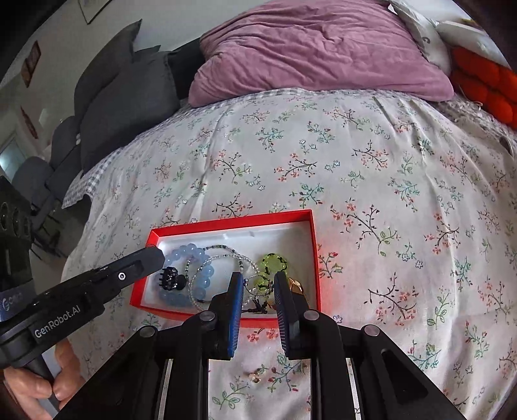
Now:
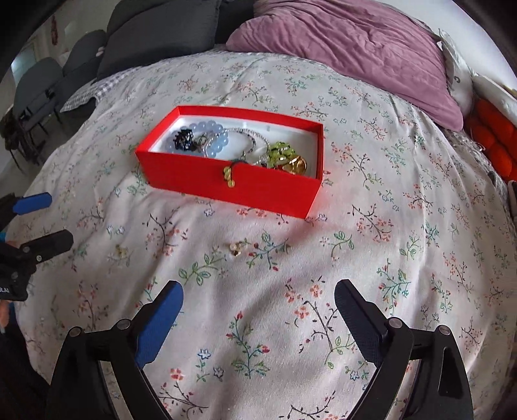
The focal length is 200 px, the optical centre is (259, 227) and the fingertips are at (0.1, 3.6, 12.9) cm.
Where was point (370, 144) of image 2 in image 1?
[373, 184]
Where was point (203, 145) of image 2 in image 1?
[189, 284]
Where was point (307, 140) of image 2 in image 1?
[298, 234]
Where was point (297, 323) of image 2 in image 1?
out of view
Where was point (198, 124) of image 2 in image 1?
[180, 249]
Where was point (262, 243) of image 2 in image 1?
[279, 366]
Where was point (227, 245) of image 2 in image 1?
[247, 374]
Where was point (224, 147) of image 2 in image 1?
[211, 278]
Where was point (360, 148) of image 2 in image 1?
[364, 198]
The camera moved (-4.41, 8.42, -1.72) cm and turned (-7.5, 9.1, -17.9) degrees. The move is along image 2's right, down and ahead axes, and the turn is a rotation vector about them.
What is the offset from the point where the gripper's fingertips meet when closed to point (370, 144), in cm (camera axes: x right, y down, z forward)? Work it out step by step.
Match in image 1: (373, 184)
Lens distortion: too large to triangulate
Estimated depth ~ 24.9 cm
Right of the camera ~ 16.7 cm
Down from the camera ~ -12.5 cm
From the fingertips = (right, down, depth) - fingertips = (16.7, -12.5, 24.9) - (0.1, 3.6, 12.9) = (16.6, -16.1, 12.0) cm
Between the fingers? no
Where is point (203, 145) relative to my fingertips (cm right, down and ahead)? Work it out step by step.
Match in image 1: (189, 284)
Lens distortion: too large to triangulate
Estimated depth ~ 17.9 cm
Right of the camera ~ -5.5 cm
Down from the camera ~ -8.0 cm
From the fingertips = (right, down, depth) - fingertips = (-5.5, -8.0, 17.9) - (0.1, 3.6, 12.9) = (-5.6, -11.6, 5.0) cm
Between the fingers? no
